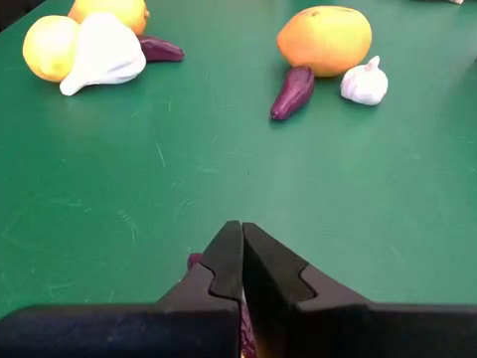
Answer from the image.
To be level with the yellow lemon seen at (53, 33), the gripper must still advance 19 centimetres.
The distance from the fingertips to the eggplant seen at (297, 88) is 18 centimetres.
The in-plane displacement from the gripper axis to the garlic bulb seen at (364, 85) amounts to 11 centimetres right and 4 centimetres up.
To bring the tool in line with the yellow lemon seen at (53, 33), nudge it left.
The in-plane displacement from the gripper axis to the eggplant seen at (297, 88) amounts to 6 centimetres right and 4 centimetres up.
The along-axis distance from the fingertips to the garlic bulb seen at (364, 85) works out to 17 centimetres.
